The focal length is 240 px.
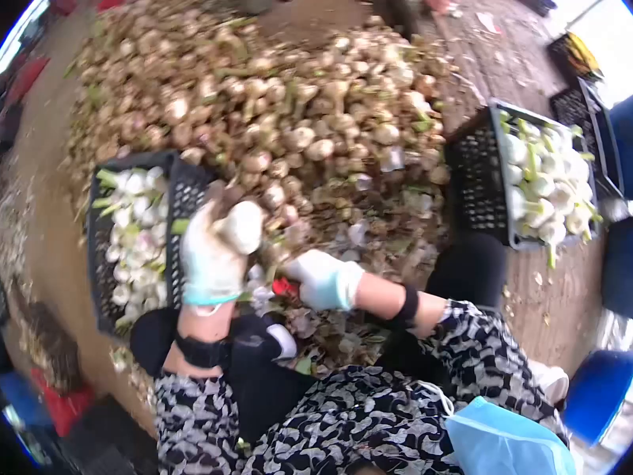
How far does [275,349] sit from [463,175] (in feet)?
2.000

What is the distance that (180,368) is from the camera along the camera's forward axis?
0.218 m

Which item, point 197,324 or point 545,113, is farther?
point 545,113

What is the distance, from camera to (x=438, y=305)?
0.890ft

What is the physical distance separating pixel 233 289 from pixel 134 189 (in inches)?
16.66

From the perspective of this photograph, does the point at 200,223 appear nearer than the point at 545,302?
Yes

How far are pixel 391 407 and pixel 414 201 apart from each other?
49.2 centimetres

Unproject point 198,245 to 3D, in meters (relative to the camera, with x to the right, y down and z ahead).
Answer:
(-0.124, 0.009, 0.236)

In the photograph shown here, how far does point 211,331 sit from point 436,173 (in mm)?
581

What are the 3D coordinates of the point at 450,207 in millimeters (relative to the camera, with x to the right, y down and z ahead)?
(368, -80, 593)

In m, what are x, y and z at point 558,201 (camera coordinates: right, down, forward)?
(0.480, -0.066, 0.297)

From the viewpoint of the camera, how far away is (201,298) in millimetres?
227

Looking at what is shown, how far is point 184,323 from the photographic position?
0.227 metres

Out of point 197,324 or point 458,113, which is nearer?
point 197,324

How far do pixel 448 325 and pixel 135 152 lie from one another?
679mm

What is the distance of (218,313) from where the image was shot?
0.248 meters

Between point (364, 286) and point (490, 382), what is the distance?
0.625 ft

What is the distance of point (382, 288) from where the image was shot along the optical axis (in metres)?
0.277

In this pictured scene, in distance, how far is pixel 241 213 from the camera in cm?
28.0

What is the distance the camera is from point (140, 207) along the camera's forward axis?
1.488ft

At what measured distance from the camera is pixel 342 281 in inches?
10.75
